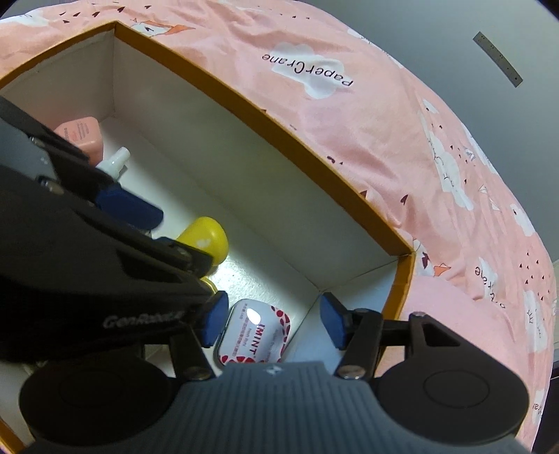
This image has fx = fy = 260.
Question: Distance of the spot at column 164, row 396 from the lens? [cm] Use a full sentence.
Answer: The z-distance from the camera to the spot at column 164, row 396 is 4.5 cm.

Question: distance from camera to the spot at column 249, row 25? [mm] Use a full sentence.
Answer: The spot at column 249, row 25 is at a depth of 394 mm.

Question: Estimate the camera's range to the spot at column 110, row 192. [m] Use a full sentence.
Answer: Seen from the camera, the spot at column 110, row 192 lies at a depth of 0.117 m.

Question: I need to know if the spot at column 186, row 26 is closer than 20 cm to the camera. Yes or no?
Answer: No.

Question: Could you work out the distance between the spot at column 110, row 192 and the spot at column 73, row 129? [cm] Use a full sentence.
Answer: Going straight from the spot at column 110, row 192 to the spot at column 73, row 129 covers 11.4 cm.

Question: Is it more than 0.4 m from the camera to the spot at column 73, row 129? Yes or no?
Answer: No.

